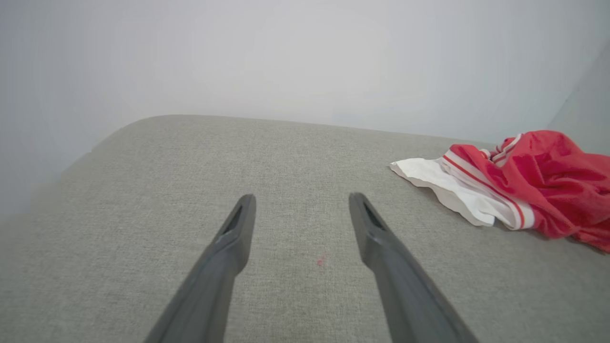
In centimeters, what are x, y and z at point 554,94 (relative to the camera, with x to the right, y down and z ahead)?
(66.1, -17.4, 58.9)

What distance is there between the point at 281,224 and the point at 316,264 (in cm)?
5.2

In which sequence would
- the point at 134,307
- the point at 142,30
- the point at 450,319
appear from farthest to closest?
the point at 142,30 > the point at 134,307 > the point at 450,319

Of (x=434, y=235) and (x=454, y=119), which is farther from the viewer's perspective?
(x=454, y=119)

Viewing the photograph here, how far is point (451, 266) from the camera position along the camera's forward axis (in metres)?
0.207

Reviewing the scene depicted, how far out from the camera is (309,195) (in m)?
0.268

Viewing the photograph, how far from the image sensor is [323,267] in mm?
198

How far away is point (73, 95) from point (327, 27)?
62.3 centimetres

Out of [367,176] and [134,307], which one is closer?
[134,307]

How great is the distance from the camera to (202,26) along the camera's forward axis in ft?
1.590

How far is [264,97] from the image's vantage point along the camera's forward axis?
0.577 metres

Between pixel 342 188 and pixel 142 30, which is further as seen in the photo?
pixel 142 30

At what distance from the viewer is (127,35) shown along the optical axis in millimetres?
489

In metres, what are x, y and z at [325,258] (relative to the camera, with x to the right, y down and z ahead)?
(0.020, 0.085, 0.205)

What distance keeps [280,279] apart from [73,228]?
8.07 inches

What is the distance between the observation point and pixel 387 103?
0.594 metres

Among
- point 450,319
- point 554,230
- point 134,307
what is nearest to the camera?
point 450,319

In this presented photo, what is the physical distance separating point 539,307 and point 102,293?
349 mm

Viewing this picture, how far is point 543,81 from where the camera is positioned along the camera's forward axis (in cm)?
57.0

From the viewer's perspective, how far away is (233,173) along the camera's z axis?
293 mm

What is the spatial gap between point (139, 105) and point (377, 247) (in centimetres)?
67.9

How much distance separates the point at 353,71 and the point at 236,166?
1.254ft

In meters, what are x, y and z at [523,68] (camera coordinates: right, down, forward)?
(0.534, -0.225, 0.551)
